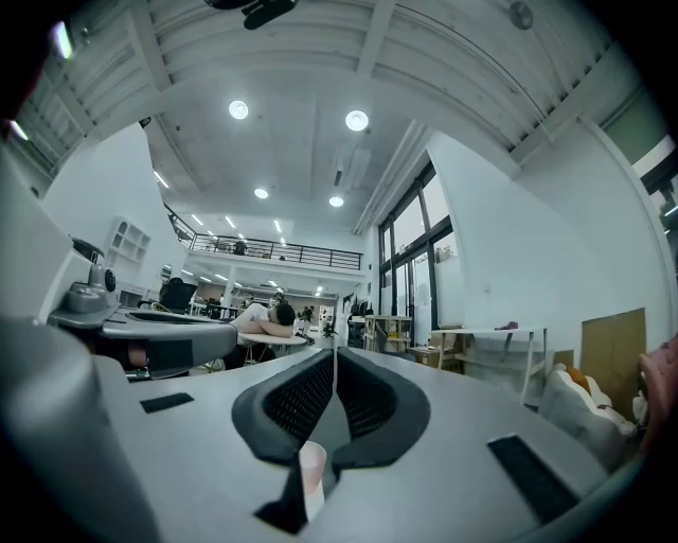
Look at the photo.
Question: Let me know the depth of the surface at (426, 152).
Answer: I'd say 286 cm.

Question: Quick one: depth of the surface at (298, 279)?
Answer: 601 cm from the camera.

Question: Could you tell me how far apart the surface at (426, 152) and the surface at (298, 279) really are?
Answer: About 562 cm.

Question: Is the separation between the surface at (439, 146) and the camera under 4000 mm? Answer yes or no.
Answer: yes

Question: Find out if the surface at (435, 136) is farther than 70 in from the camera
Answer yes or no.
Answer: yes

